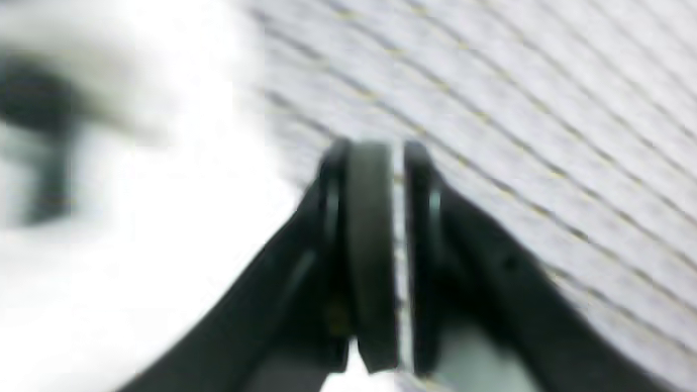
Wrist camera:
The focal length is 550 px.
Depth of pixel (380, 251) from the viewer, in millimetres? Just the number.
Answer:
95
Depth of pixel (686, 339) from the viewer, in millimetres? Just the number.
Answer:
321
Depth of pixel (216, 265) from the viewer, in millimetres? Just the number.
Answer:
222
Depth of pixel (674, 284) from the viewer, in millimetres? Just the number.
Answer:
322
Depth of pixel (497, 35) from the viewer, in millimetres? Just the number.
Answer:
288
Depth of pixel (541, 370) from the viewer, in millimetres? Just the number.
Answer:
61
